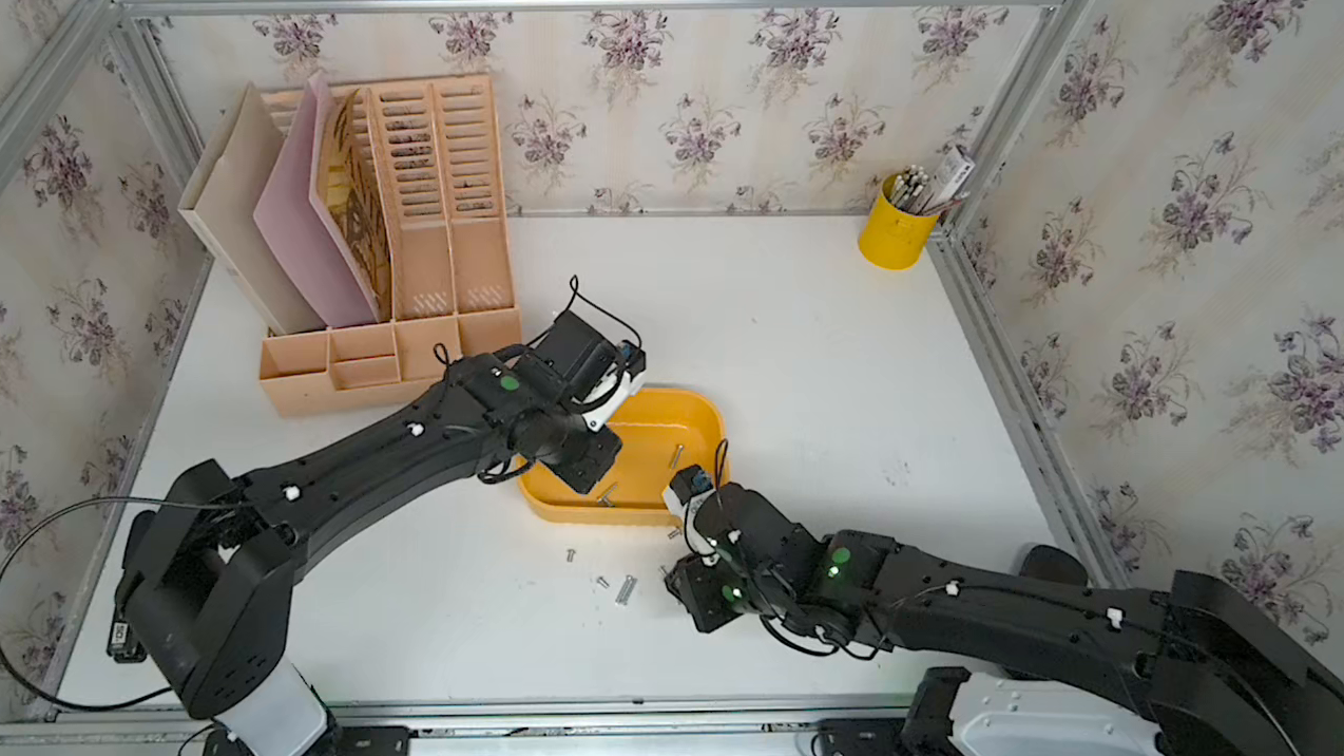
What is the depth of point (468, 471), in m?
0.57
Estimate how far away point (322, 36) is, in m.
1.05
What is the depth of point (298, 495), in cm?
46.9
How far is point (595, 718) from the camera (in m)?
0.78
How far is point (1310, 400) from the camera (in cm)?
72.2
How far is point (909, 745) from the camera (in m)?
0.68
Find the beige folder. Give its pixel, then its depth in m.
(225, 196), 0.848 m
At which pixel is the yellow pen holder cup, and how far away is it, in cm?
(894, 235), 111.5 cm
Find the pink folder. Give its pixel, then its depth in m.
(336, 295), 0.974 m
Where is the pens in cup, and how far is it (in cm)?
(933, 194), 109.3 cm
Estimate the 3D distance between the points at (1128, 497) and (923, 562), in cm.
53.6
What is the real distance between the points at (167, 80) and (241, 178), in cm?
30.5
